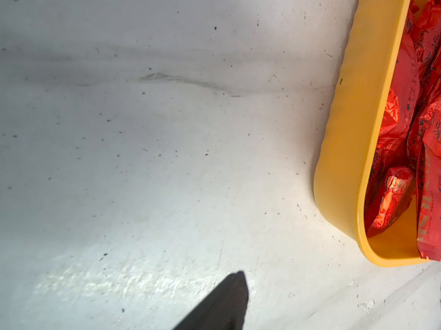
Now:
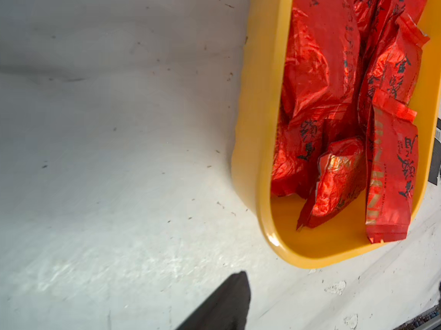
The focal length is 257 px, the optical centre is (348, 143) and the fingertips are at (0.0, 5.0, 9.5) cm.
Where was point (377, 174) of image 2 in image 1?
[427, 198]
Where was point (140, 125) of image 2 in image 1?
[264, 134]
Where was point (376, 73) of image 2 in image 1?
[426, 117]
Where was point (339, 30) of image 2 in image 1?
[408, 82]
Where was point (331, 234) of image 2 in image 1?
[386, 244]
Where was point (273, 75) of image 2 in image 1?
[381, 98]
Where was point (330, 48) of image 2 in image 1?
[401, 94]
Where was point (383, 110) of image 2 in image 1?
[429, 147]
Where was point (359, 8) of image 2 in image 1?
[419, 67]
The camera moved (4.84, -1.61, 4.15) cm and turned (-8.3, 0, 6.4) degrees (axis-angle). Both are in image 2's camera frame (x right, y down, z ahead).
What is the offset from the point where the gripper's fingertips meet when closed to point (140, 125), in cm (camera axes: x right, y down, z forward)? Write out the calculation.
In image 1: (264, 134)
Lens distortion: small
With the camera's turn undone = (264, 134) rotated by (8.3, 0, -6.4) degrees = (260, 106)
Shift in x = 260 - 140 = 120 px
Pixels from centre = 260 - 348 = -88 px
Depth = (focal length * move right - pixels from centre * move ahead) / shift = (257 * 4.84 - (-88) * 4.15) / 120 = (1243.88 - (-365.2)) / 120 = 1609.08 / 120 = 13.4 cm
Right of the camera = (x - centre x) * depth / focal length = (140 - 348) * 13.4 / 257 = -10.8 cm
Down from the camera = (y - centre y) * depth / focal length = (125 - 143) * 13.4 / 257 = -0.9 cm
Offset = (right, down, depth) - fingertips = (-10.8, -0.9, 13.4) - (0.0, 5.0, 9.5) = (-10.8, -5.9, 3.9) cm
Is that point where the fingertips would close? no
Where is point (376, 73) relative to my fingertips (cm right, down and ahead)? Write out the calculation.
In image 1: (426, 117)
Lens distortion: small
With the camera's turn undone = (426, 117) rotated by (8.3, 0, -6.4) degrees = (423, 70)
Shift in x = 423 - 376 = 47 px
Pixels from centre = 423 - 348 = 75 px
Depth = (focal length * move right - pixels from centre * move ahead) / shift = (257 * 4.84 - 75 * 4.15) / 47 = (1243.88 - 311.25) / 47 = 932.63 / 47 = 19.8 cm
Right of the camera ≈ 2.2 cm
Down from the camera ≈ -5.1 cm
Offset = (right, down, depth) - fingertips = (2.2, -5.1, 19.8) - (0.0, 5.0, 9.5) = (2.2, -10.1, 10.3) cm
Is that point where the fingertips would close? no
